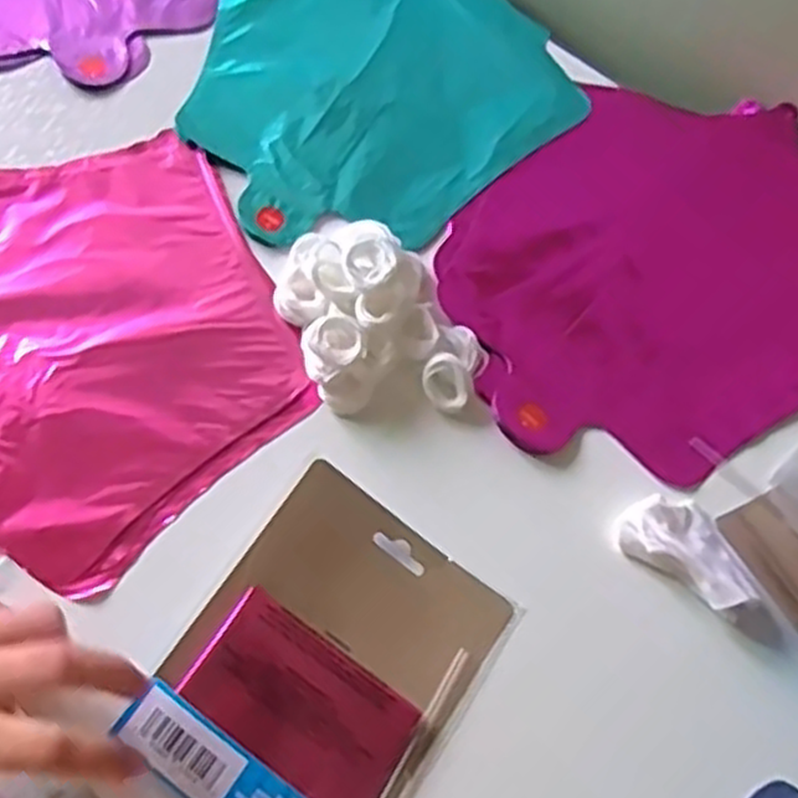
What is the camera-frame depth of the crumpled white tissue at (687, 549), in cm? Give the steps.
Edges: (622, 512), (761, 599)
Real span across the line of sight ≈ 7.7 cm
Apparent span = √((761 - 622)² + (599 - 512)²) = 164 px
Focal length ≈ 860 px
Distance from the camera = focal length × real span / apparent span = 860 × 7.7 / 164 = 40.4 cm
